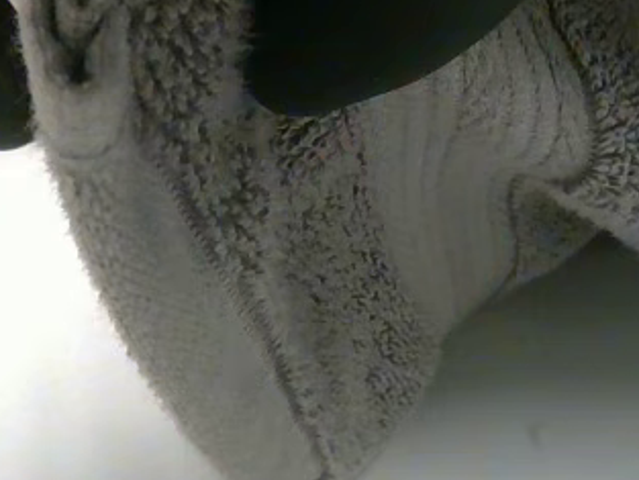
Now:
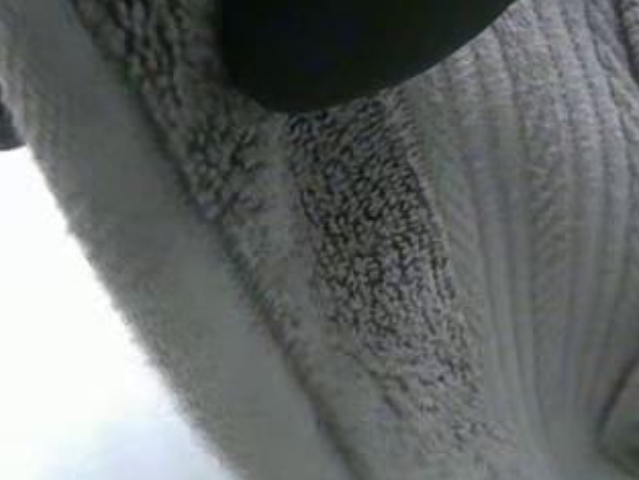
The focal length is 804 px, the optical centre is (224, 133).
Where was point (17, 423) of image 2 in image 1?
out of view
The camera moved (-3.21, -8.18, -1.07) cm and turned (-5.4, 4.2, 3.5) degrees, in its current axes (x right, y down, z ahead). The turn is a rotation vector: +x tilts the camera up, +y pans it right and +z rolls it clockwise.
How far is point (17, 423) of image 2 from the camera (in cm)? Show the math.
Same point in image 1: out of view, so can't triangulate
Estimated depth ~ 40.1 cm
